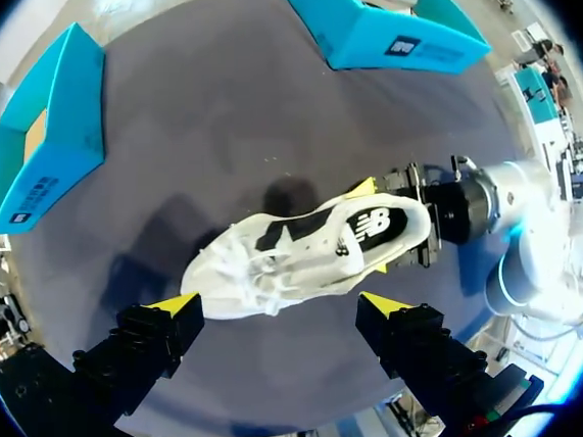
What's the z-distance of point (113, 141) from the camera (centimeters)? roughly 24.6 cm
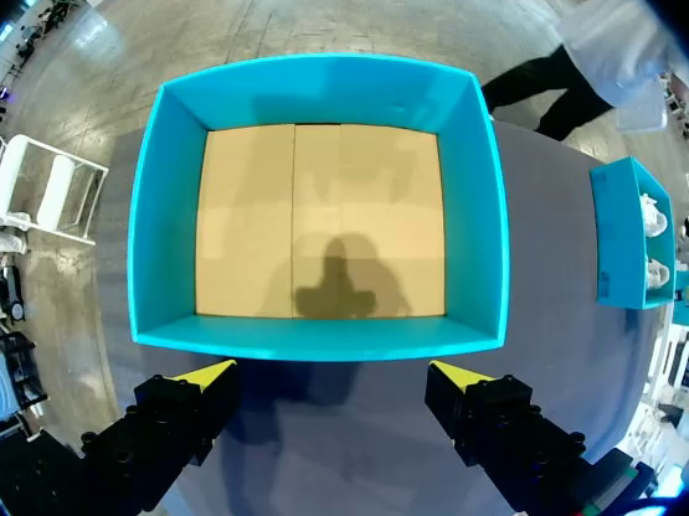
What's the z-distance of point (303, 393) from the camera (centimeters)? roughly 33.8 cm
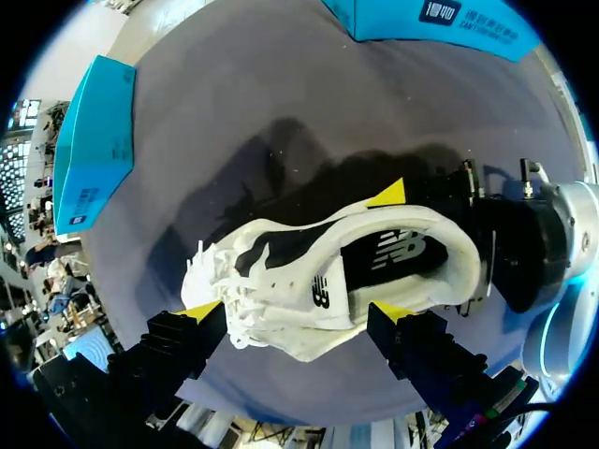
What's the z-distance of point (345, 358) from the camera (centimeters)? roughly 22.5 cm
